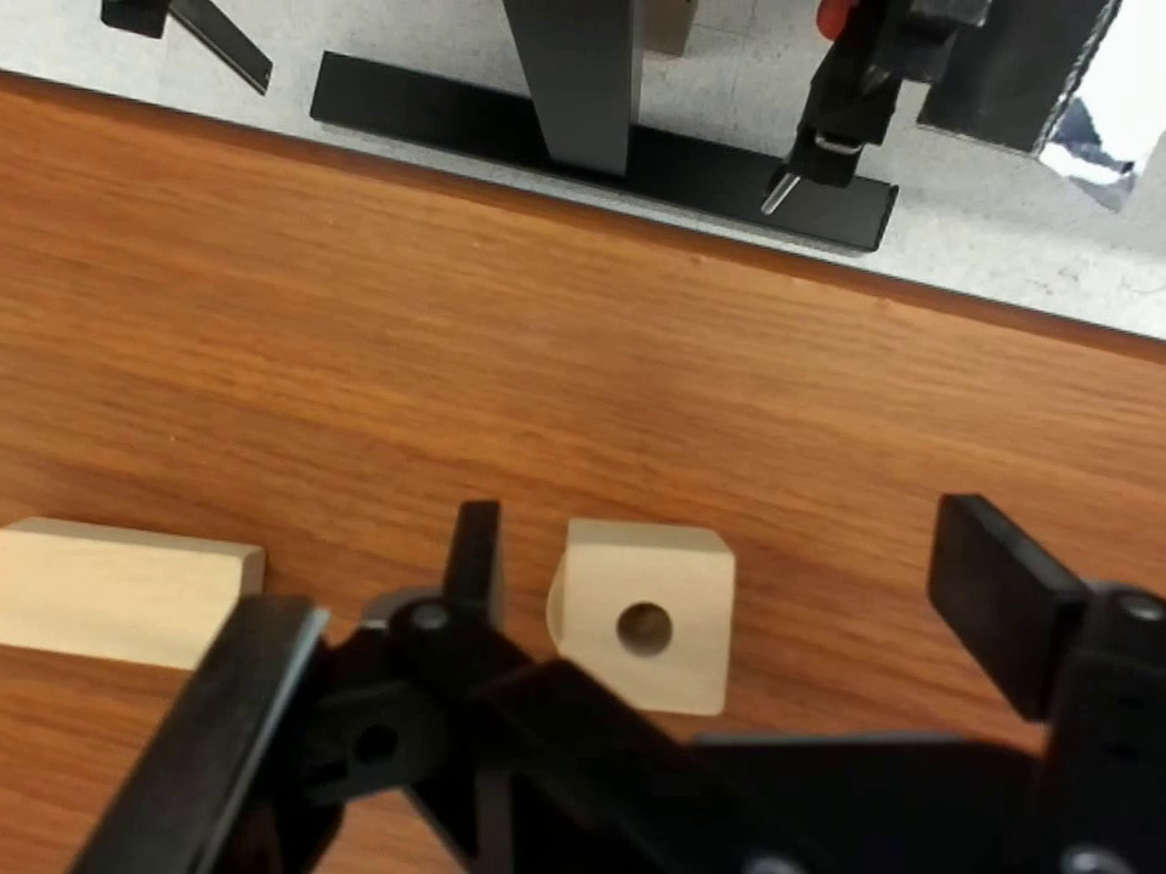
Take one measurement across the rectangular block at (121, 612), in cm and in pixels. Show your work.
Physical size ~ 3.0 cm
Opposite edges: (115, 658), (132, 531)
Apparent size = sqrt((132 - 115)**2 + (658 - 531)**2) = 128 px
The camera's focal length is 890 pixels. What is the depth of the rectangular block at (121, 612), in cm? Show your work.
Distance from the camera = focal length * physical size / apparent size = 890 * 3.0 / 128 = 20.9 cm
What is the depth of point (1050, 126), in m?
0.228
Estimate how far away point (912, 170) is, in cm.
93.7
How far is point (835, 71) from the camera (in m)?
0.258
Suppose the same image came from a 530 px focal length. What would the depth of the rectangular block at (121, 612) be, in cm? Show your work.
Distance from the camera = focal length * physical size / apparent size = 530 * 3.0 / 128 = 12.4 cm
